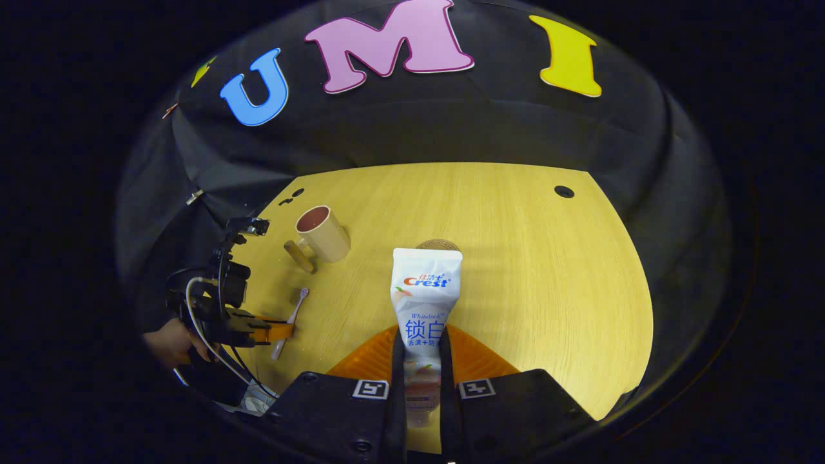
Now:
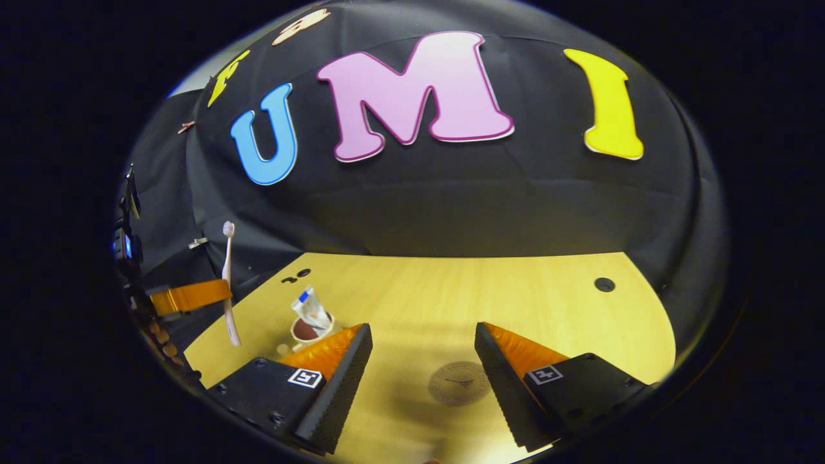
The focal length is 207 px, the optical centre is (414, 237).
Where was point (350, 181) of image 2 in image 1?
[338, 107]
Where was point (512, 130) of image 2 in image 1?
[472, 65]
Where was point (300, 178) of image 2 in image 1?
[291, 113]
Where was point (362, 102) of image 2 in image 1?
[346, 51]
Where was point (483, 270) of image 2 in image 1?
[454, 174]
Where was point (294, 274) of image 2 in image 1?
[290, 195]
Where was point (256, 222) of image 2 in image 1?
[249, 160]
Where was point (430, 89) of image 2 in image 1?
[404, 39]
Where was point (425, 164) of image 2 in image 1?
[400, 88]
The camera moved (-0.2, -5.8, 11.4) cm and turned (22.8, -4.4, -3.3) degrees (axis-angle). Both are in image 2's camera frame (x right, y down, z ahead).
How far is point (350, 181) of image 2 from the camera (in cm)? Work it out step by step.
Same point in image 1: (338, 107)
Lens distortion: too large to triangulate
Estimated depth ≈ 45.4 cm
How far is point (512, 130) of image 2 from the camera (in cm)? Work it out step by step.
Same point in image 1: (472, 65)
Lens distortion: too large to triangulate
Estimated depth ≈ 30.0 cm
